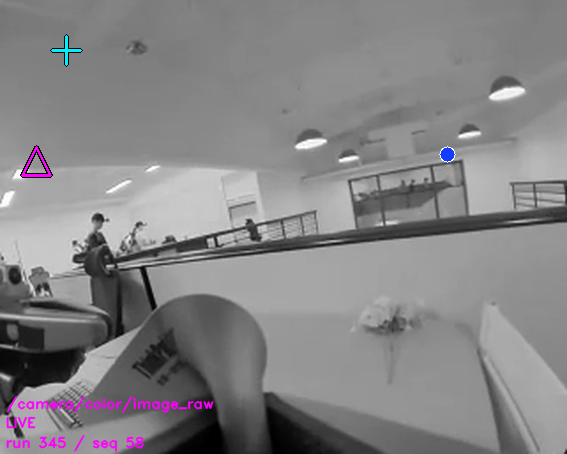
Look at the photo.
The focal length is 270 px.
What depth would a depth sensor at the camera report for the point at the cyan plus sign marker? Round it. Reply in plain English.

Maybe 2.1 metres.

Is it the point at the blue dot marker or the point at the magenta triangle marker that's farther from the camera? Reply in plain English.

I think the point at the blue dot marker.

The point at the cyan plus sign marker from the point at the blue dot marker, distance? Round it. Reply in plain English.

Around 7.2 metres.

